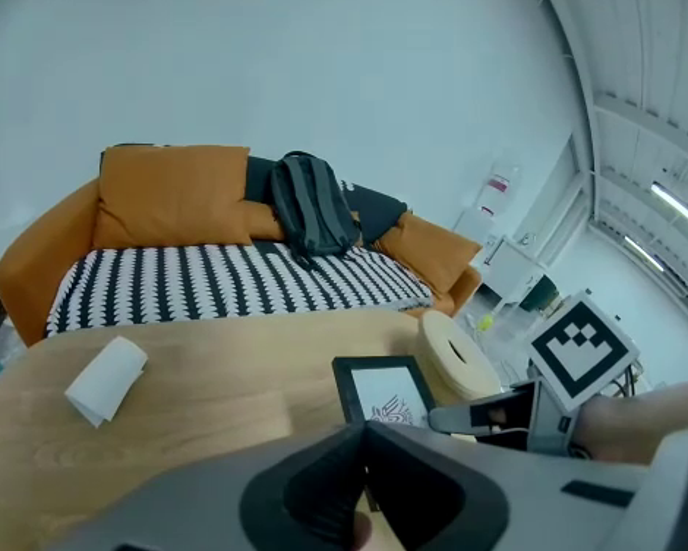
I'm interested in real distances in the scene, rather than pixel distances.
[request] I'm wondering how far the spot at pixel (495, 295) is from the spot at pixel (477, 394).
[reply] about 301.5 cm
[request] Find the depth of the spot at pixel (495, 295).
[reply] about 266.2 cm
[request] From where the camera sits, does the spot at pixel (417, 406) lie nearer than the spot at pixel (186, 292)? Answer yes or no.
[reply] yes
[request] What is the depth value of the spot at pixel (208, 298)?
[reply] about 51.7 cm
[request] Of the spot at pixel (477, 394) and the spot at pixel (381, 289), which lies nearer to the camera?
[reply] the spot at pixel (477, 394)
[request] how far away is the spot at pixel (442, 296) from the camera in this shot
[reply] about 104.7 cm
